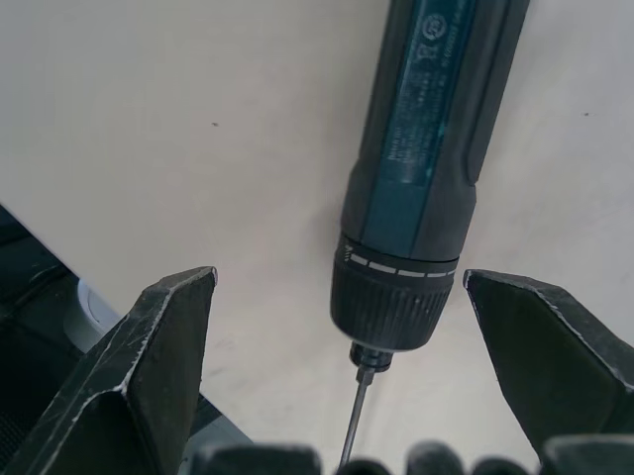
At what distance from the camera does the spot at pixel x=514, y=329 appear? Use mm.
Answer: 84 millimetres
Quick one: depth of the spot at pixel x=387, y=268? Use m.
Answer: 0.111 metres
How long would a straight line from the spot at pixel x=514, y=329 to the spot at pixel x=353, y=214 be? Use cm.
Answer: 5.3 centimetres
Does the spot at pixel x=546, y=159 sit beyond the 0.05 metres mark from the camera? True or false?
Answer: True
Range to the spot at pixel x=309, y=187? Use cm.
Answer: 13.7 centimetres
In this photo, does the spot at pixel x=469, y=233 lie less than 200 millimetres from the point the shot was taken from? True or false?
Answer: True
